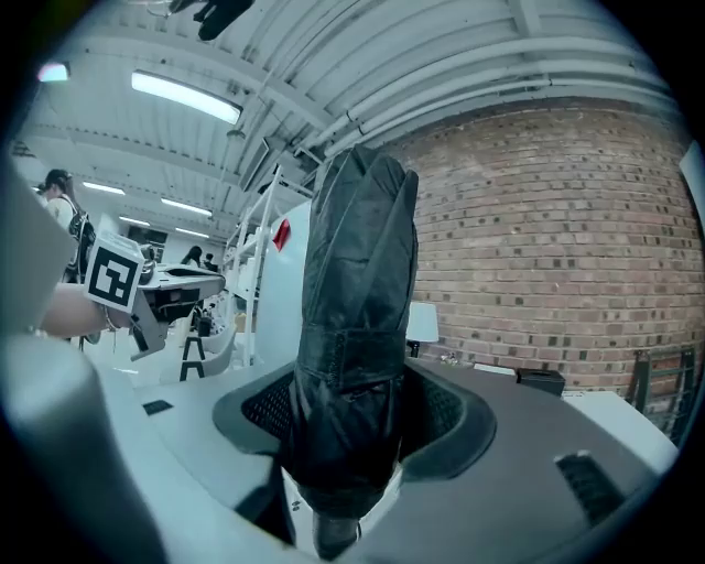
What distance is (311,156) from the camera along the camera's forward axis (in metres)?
1.489

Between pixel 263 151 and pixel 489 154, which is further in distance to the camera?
pixel 263 151

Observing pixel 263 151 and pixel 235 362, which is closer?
pixel 235 362

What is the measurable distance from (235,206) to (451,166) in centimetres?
418.2

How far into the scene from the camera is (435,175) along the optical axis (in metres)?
0.922

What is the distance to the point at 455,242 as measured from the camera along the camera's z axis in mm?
810

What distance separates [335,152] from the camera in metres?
1.380

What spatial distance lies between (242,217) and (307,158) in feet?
4.397

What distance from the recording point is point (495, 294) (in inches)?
25.48

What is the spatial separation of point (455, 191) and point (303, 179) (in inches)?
70.64

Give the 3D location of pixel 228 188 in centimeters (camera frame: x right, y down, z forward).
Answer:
(-239.2, -172.0, 251.1)

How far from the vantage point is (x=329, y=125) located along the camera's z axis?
126.3 cm

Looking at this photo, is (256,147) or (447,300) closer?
(447,300)

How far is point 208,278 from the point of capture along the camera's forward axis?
194mm

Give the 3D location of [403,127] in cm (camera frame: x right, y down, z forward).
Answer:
(42.3, -128.3, 108.7)

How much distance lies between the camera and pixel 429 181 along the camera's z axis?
95.2cm

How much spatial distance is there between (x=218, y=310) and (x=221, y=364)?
2.075 meters
